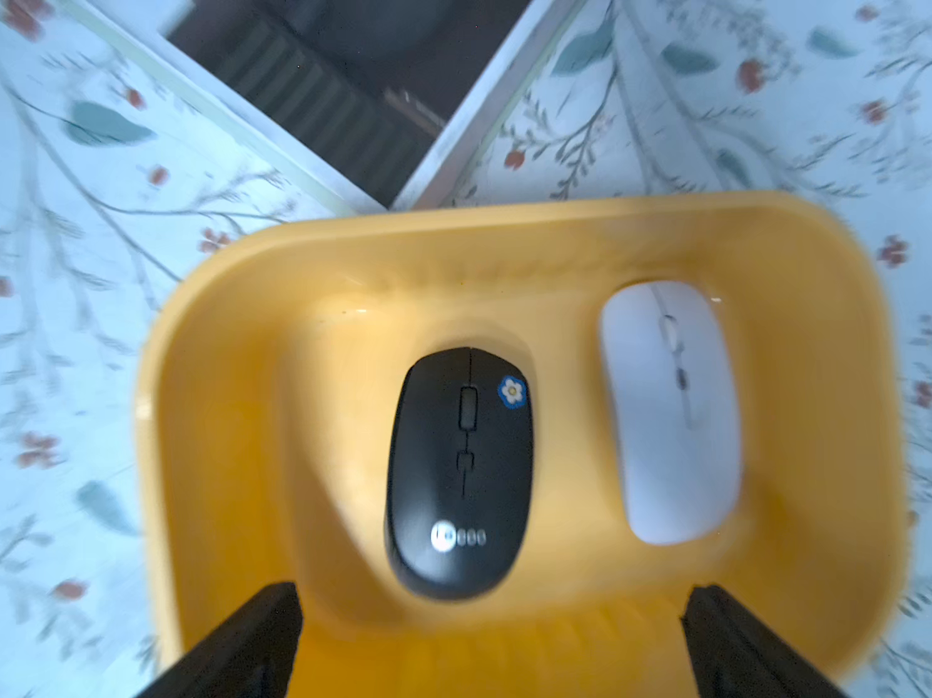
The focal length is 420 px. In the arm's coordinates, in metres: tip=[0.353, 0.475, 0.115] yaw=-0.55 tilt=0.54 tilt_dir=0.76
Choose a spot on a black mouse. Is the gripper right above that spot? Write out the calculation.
Black mouse: pixel (461, 474)
Going straight down, the gripper lands at: (476, 523)
Offset right in the picture ~ -0.006 m
Offset up in the picture ~ 0.016 m
Picture right, in the arm's axes = (cos(yaw), sin(yaw)) = (cos(-0.55), sin(-0.55)) = (0.853, -0.523)
Picture up, in the arm's axes = (-sin(yaw), cos(yaw)) = (0.523, 0.853)
Move = offset right * picture right + offset up * picture up = -0.006 * (0.853, -0.523) + 0.016 * (0.523, 0.853) = (0.003, 0.017) m
New position = tip + move = (0.353, 0.475) + (0.003, 0.017) = (0.356, 0.492) m
Distance to move = sqrt(0.003**2 + 0.017**2) = 0.017 m
Lined up (within 0.02 m)? 0.017 < 0.02, so yes
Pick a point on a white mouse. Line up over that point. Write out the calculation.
White mouse: pixel (673, 415)
Going straight down, the gripper lands at: (476, 523)
Offset right in the picture ~ 0.084 m
Offset up in the picture ~ 0.036 m
Picture right, in the arm's axes = (cos(yaw), sin(yaw)) = (cos(-0.55), sin(-0.55)) = (0.853, -0.523)
Picture up, in the arm's axes = (-sin(yaw), cos(yaw)) = (0.523, 0.853)
Move = offset right * picture right + offset up * picture up = 0.084 * (0.853, -0.523) + 0.036 * (0.523, 0.853) = (0.090, -0.013) m
New position = tip + move = (0.353, 0.475) + (0.090, -0.013) = (0.443, 0.462) m
Distance to move = sqrt(0.090**2 + (-0.013)**2) = 0.091 m
Lined up to begin with (within 0.02 m)? 0.091 >= 0.02, so no
